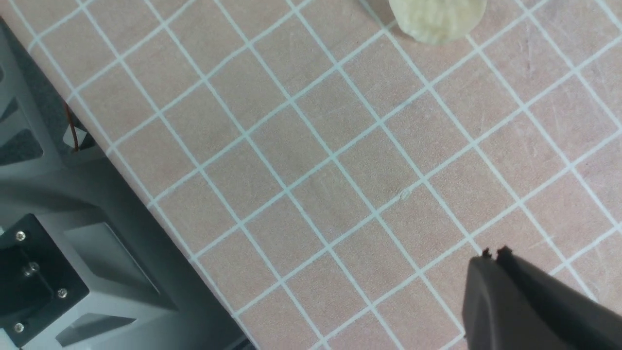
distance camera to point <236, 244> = 31.1cm
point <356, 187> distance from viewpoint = 30.4cm
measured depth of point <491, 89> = 29.7cm
